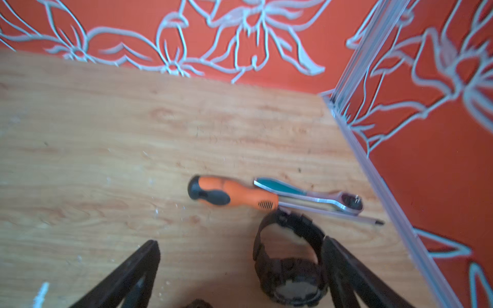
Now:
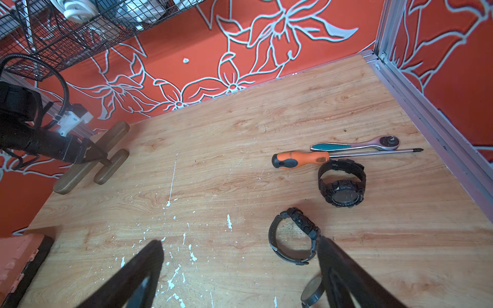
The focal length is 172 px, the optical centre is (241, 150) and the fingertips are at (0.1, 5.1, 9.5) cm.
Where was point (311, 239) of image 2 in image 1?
out of view
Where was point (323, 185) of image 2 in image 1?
[265, 259]
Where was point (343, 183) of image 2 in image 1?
[301, 266]
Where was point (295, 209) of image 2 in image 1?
[200, 305]
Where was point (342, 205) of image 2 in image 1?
[285, 303]
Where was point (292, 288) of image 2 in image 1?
out of view
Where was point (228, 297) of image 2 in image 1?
out of view
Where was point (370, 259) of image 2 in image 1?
out of view
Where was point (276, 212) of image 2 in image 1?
[162, 294]
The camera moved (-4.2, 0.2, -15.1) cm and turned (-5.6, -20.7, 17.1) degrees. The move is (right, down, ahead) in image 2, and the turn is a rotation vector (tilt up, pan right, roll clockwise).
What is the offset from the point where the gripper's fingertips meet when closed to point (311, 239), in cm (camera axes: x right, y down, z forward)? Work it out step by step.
In image 1: out of view, so can't triangulate
Depth ≈ 25.3 cm
Right of the camera ≈ 10.4 cm
Down from the camera ≈ 12.3 cm
From the fingertips = (right, down, depth) - fingertips = (10.4, 12.3, 25.3) - (0.1, 5.1, 9.5) = (10.3, 7.2, 15.8) cm
Between the fingers? no
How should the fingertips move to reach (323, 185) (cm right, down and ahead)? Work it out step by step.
In image 1: (265, 259)
Lens distortion: small
With the camera's turn undone = (265, 259) rotated by (5.6, 20.7, -17.1) degrees = (364, 229)
Shift in y = 229 - 185 = 44 px
Pixels from centre = 229 - 150 = 79 px
Depth = (focal length × move down - pixels from centre × move ahead) / shift = (172 × 0.2 - 79 × (-15.1)) / 44 = (34.4 - (-1192.9)) / 44 = 1227.3 / 44 = 27.9 cm
Right of the camera ≈ 13.4 cm
Down from the camera ≈ 5.3 cm
From the fingertips = (right, down, depth) - fingertips = (13.4, 5.3, 27.9) - (0.1, 5.1, 9.5) = (13.3, 0.2, 18.4) cm
Between the fingers? no
